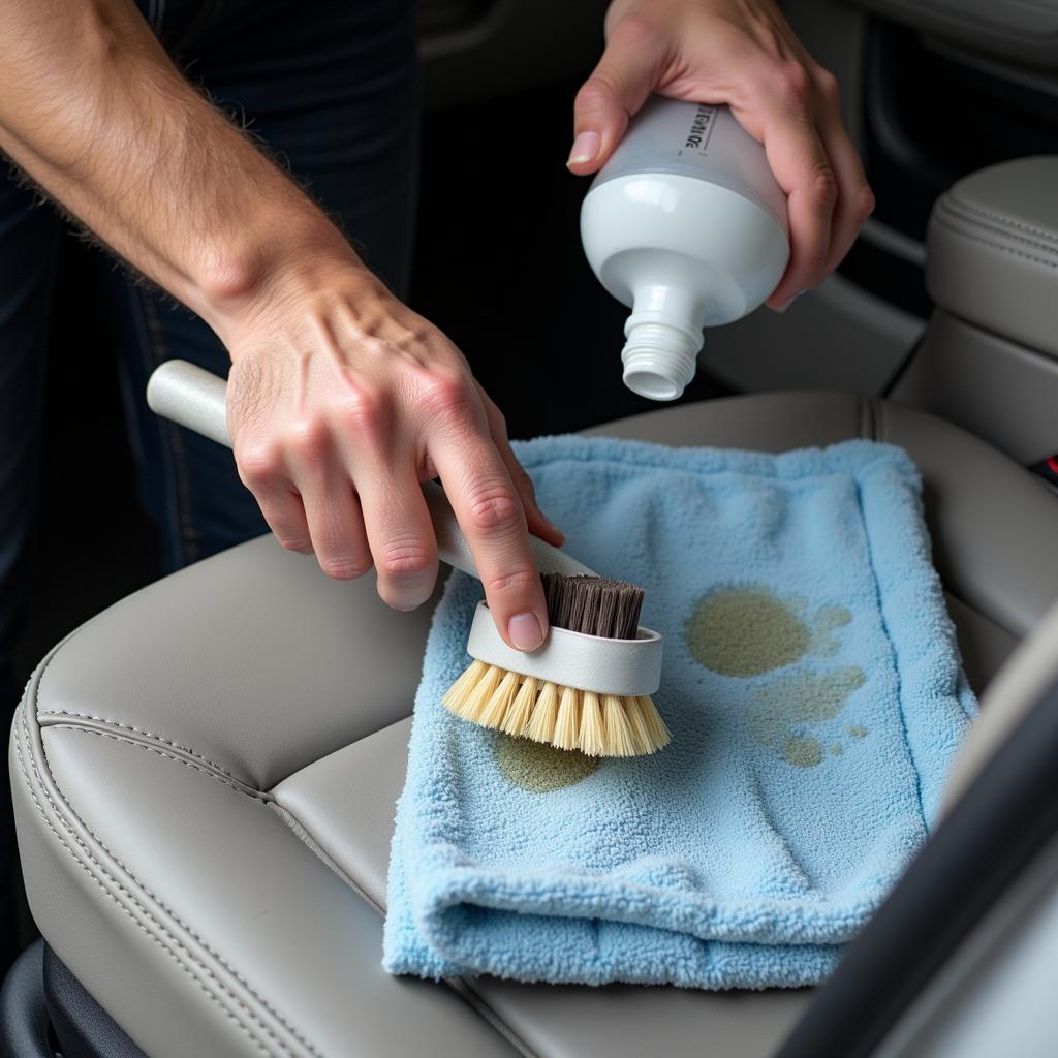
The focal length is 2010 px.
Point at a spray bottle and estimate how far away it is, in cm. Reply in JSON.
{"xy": [682, 236], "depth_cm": 83.9}
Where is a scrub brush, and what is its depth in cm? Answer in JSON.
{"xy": [502, 677], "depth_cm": 80.8}
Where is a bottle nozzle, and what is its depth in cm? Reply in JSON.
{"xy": [659, 359], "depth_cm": 83.5}
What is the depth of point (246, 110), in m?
1.067
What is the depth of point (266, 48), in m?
1.051
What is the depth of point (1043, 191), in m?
1.035
